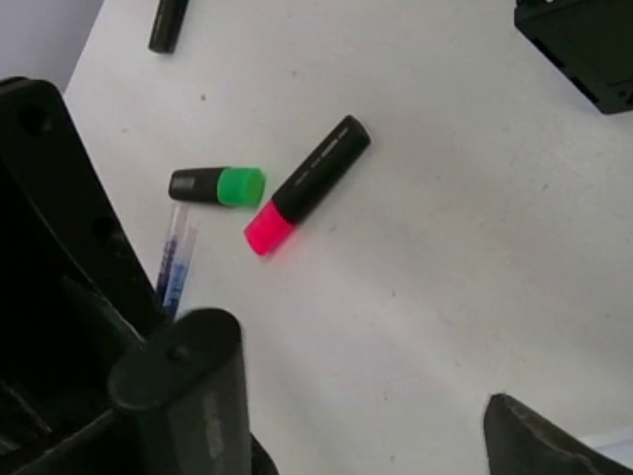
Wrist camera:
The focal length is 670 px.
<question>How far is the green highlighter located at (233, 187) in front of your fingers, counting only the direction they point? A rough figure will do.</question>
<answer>Around 28 centimetres forward.</answer>
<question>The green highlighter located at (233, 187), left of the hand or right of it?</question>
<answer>Left, I think.</answer>
